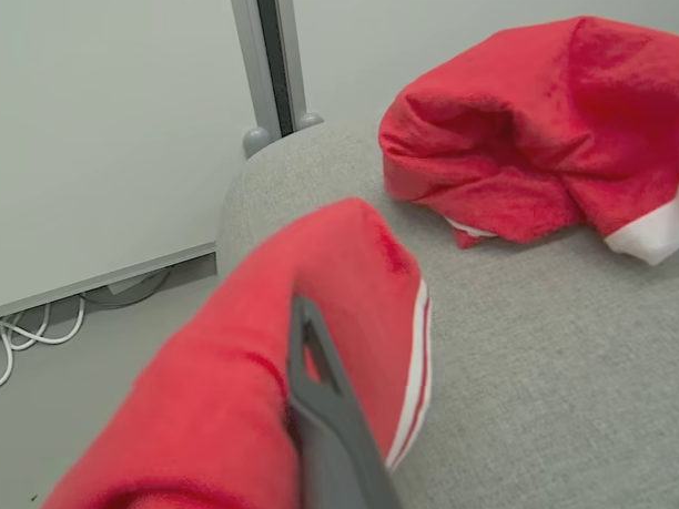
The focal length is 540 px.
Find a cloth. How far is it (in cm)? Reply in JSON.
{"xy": [598, 123], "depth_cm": 25.9}
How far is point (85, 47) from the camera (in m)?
0.635
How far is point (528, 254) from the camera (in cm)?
28.3
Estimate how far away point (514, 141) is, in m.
0.270
